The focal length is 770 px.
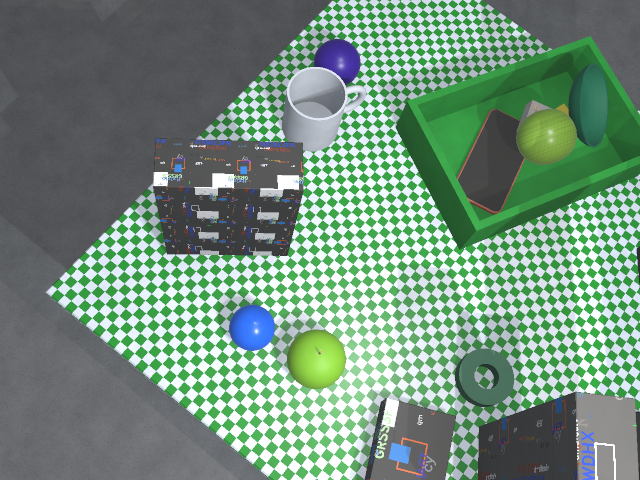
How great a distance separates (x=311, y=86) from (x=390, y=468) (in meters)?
0.511

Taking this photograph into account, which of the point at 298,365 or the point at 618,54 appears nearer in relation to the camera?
the point at 298,365

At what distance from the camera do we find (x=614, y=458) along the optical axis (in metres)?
0.688

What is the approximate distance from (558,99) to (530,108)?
4.35 inches

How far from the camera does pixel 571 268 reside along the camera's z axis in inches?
41.81

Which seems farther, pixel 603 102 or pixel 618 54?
pixel 618 54

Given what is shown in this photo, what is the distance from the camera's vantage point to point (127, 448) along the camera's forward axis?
1.534 meters

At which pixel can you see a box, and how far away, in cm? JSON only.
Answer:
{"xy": [228, 195], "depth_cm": 82.3}

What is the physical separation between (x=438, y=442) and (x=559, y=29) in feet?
4.680

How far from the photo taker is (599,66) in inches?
43.17

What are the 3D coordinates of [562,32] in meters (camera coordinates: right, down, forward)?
(0.630, -0.539, 2.006)

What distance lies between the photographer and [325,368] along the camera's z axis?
0.911 metres

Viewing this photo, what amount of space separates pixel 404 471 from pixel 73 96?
4.113ft

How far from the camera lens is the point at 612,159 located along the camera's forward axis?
1125 mm

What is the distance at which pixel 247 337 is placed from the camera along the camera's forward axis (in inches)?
36.43

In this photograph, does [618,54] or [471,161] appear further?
[618,54]

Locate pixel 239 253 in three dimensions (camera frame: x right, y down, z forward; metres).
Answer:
(-0.105, 0.018, 1.004)

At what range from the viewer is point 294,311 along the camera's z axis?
0.995 meters
